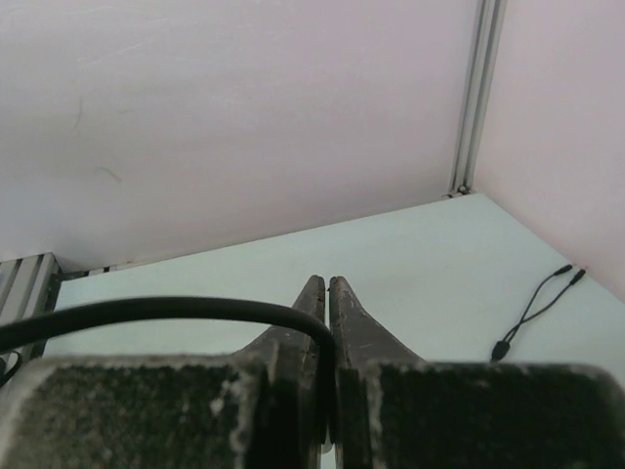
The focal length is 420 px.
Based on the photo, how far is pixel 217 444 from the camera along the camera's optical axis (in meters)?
0.030

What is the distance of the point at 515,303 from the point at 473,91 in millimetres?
377

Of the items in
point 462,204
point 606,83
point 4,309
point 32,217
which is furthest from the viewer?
point 462,204

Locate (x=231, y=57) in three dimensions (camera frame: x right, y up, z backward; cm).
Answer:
(-11.1, 24.6, -58.7)

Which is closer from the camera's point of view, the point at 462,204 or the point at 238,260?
the point at 238,260

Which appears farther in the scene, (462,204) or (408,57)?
(462,204)

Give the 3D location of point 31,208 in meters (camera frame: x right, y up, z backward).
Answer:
(-0.408, 0.038, -0.623)

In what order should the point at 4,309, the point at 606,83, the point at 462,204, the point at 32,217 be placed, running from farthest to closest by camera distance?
the point at 462,204
the point at 32,217
the point at 4,309
the point at 606,83

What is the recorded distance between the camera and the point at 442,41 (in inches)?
25.89

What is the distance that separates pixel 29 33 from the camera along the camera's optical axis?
510 mm

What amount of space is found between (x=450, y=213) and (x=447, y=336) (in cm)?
27.6

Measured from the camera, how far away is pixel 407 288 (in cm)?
56.4

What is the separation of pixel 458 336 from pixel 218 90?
46.3 cm

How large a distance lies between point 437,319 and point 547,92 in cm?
36.2

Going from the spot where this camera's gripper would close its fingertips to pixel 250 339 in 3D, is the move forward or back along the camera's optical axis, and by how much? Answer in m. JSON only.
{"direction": "forward", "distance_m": 0.357}

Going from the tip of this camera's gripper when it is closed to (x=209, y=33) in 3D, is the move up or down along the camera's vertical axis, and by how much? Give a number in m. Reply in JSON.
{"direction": "up", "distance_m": 0.285}

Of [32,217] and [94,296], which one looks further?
[32,217]

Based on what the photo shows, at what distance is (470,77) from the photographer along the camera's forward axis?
700mm

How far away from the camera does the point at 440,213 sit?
2.328ft

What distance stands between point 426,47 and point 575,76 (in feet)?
0.735

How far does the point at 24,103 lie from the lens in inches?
21.56

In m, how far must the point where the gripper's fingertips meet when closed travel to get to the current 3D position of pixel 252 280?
0.454

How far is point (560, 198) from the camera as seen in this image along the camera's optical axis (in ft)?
1.955

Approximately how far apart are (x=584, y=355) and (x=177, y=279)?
525mm

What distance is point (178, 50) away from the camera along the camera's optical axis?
0.563 meters

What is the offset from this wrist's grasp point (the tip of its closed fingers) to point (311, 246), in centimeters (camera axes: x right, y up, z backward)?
(-0.7, -0.1, -50.2)

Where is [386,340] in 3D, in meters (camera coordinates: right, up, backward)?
(0.015, -0.022, -0.087)
